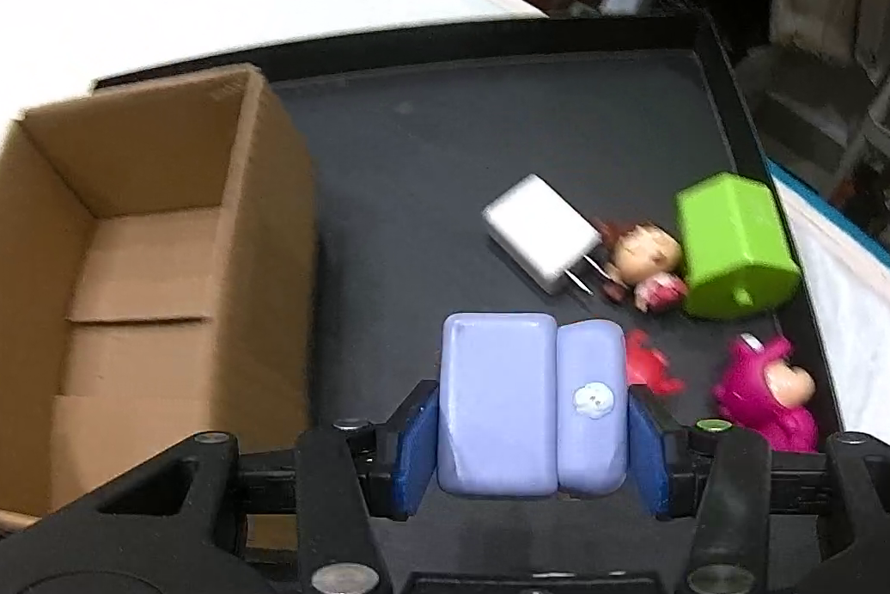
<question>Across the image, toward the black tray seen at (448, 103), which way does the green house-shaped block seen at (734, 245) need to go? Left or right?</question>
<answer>Left.</answer>
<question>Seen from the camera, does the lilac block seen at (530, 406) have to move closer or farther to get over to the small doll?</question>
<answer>Farther.</answer>
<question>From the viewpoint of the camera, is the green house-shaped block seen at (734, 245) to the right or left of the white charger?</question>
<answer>Right.</answer>
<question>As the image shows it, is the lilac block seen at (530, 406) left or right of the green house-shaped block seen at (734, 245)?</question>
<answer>Left.</answer>
